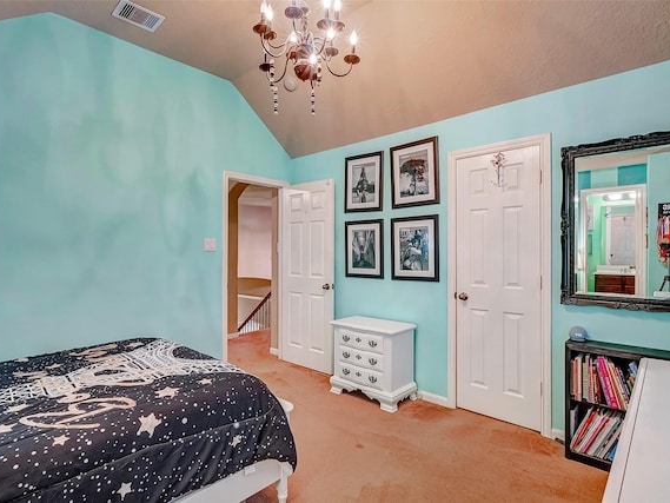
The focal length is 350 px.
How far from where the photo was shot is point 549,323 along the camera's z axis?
2519mm

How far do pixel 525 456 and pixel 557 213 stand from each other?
1.60 m

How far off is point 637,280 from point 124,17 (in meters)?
3.86

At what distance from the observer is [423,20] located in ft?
7.85

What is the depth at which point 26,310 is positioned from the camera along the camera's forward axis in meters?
2.35

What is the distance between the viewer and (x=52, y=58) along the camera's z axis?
2455mm

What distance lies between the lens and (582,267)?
241 centimetres

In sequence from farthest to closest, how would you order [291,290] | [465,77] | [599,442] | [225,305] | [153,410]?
1. [291,290]
2. [225,305]
3. [465,77]
4. [599,442]
5. [153,410]

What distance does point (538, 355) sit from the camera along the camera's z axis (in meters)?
2.57

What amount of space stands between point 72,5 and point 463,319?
12.0ft

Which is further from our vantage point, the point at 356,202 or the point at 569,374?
the point at 356,202

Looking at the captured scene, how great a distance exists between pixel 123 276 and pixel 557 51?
348 centimetres

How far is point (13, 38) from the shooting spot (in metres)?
2.31

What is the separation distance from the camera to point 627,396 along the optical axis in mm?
2085

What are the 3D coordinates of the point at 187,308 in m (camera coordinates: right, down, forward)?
(-1.36, 0.52, 3.22)

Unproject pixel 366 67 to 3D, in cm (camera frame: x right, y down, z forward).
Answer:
(25, -148, 287)

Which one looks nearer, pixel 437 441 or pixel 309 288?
pixel 437 441

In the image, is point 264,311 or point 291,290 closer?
point 291,290

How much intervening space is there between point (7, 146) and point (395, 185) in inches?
115

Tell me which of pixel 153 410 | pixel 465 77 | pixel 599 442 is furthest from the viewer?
pixel 465 77

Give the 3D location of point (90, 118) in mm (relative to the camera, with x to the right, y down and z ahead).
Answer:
(-1864, -1011, 2636)

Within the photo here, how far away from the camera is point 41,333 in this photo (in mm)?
2418

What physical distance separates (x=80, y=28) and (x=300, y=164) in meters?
2.23
